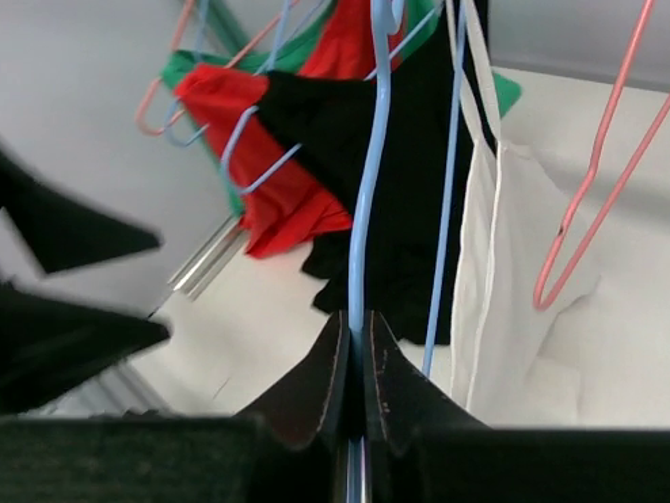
The spot at (274, 252) is at a depth of 0.781 m.
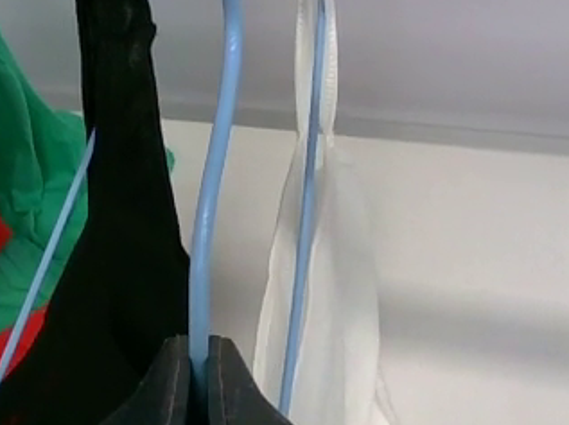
The spot at (510, 409) is at a depth of 0.518 m.
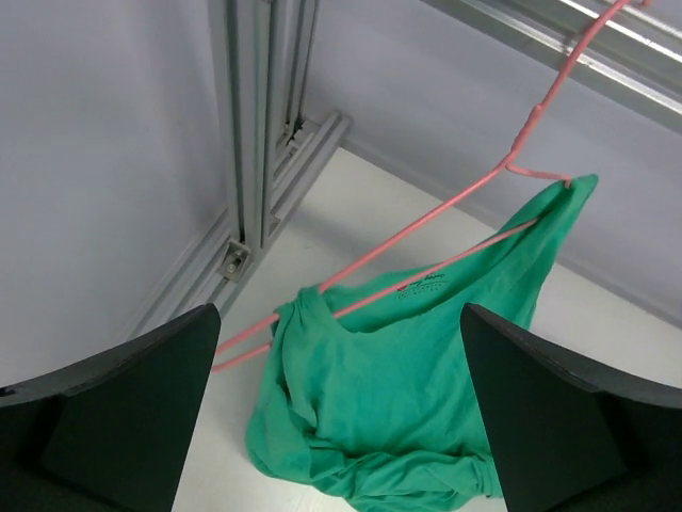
The spot at (559, 329) is at a depth of 0.706 m.
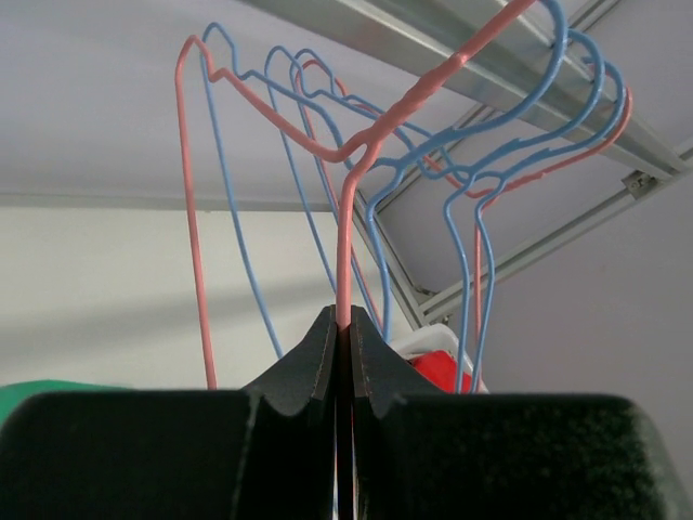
The spot at (648, 257) is at a depth of 0.665 m.
